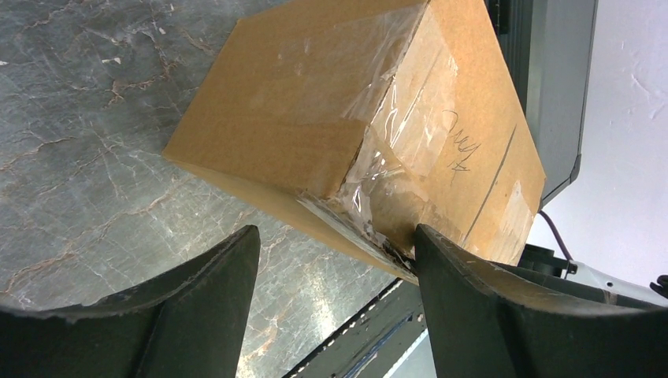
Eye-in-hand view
Q: how far r the fingers from the box @ (354, 124)
(in millimetres)
A: 55 millimetres
